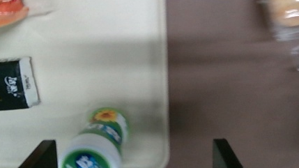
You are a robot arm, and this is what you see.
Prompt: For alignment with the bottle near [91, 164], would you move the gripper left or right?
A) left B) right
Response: A

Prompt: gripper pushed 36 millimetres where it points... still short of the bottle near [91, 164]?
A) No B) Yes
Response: B

